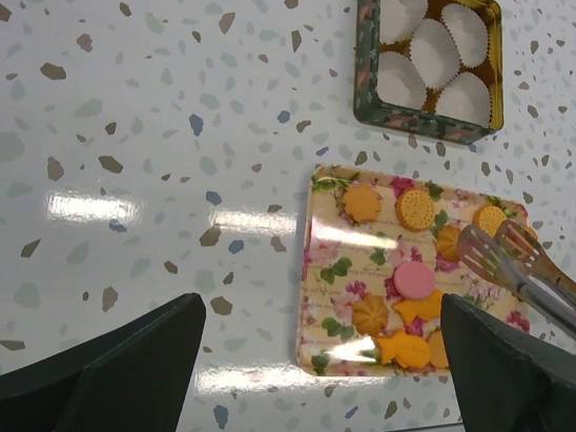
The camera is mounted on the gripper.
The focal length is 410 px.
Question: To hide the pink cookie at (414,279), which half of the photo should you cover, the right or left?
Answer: right

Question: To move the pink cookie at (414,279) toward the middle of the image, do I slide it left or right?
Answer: left

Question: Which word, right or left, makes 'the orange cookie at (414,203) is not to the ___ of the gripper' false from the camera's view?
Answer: right

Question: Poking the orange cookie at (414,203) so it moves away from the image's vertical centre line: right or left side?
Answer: left

